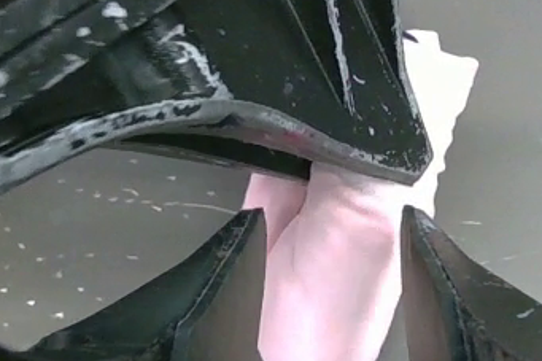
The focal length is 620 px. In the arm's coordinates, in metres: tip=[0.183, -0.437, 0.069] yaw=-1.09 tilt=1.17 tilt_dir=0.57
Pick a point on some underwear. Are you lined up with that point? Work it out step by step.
Underwear: at (326, 304)
Spot straight below the gripper: (339, 232)
Gap right in the picture ≈ -0.006 m
Gap up in the picture ≈ -0.017 m
Picture right, in the arm's axes = (cos(yaw), sin(yaw)) = (cos(-1.09), sin(-1.09)) = (0.462, -0.887)
Picture up, in the arm's axes = (-sin(yaw), cos(yaw)) = (0.887, 0.462)
Move = gap right × picture right + gap up × picture up = -0.006 × (0.462, -0.887) + (-0.017) × (0.887, 0.462) = (-0.018, -0.003) m
New position = tip + move = (0.183, -0.437) + (-0.018, -0.003) = (0.165, -0.440) m
Distance to move = √((-0.018)² + (-0.003)²) = 0.018 m
Lined up (within 0.02 m)? 0.018 < 0.02, so yes
